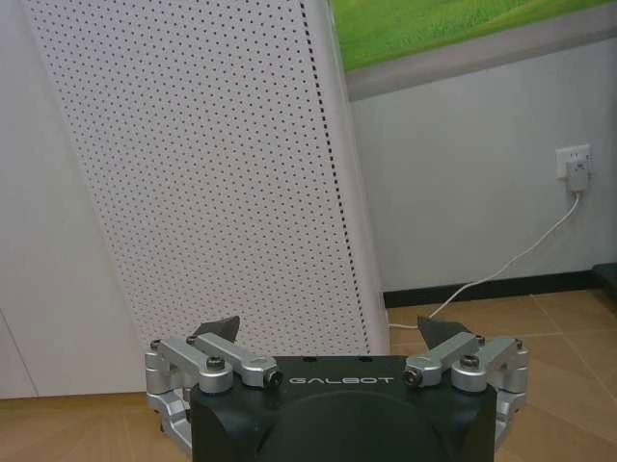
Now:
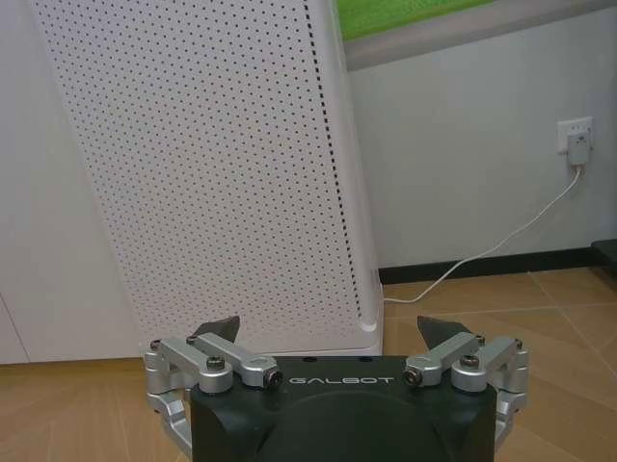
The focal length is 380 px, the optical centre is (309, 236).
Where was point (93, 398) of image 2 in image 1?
[103, 433]
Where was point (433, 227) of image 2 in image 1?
[436, 252]
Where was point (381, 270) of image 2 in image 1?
[385, 294]
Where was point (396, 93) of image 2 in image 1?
[397, 122]
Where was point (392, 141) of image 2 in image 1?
[394, 168]
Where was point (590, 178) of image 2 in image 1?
[589, 203]
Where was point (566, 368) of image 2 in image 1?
[572, 400]
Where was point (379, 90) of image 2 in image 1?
[380, 120]
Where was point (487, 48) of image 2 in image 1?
[485, 79]
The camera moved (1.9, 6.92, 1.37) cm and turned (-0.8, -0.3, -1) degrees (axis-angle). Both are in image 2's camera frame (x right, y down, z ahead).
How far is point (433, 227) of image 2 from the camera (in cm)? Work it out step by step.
In image 1: (436, 252)
Lens distortion: small
Without the rotation = (436, 252) rotated by (0.8, 0.3, 1) degrees = (438, 249)
Parallax in y = 249 - 227 = 22 px
Pixels from centre = 249 - 236 = 13 px
Depth = (focal length · move down - pixels from centre · move ahead) / parallax = (380 · 6.92 - 13 · 1.37) / 22 = (2629.6 - 17.81) / 22 = 2611.79 / 22 = 118.7 cm
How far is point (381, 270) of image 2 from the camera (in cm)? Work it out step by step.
In image 1: (385, 294)
Lens distortion: small
Without the rotation = (385, 294) rotated by (0.8, 0.3, 1) degrees = (386, 290)
Parallax in y = 290 - 270 = 20 px
Pixels from centre = 290 - 236 = 54 px
Depth = (focal length · move down - pixels from centre · move ahead) / parallax = (380 · 6.92 - 54 · 1.37) / 20 = (2629.6 - 73.98) / 20 = 2555.62 / 20 = 127.8 cm
